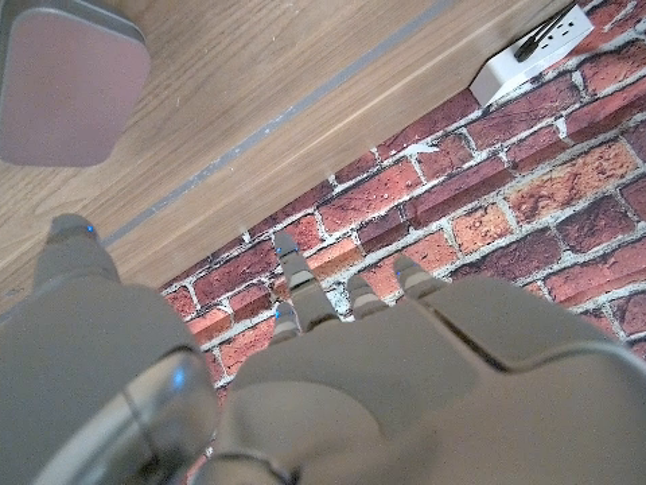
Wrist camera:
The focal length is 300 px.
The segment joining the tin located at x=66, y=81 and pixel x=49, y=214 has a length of 0.150 meters.
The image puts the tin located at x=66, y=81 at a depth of 0.134 meters.
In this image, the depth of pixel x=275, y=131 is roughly 0.321 meters.
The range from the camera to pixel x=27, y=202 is 0.203 meters.
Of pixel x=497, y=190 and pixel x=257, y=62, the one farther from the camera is pixel x=497, y=190.
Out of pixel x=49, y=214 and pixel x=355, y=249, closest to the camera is pixel x=49, y=214.
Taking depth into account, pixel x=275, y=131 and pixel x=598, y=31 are 0.561 meters apart.
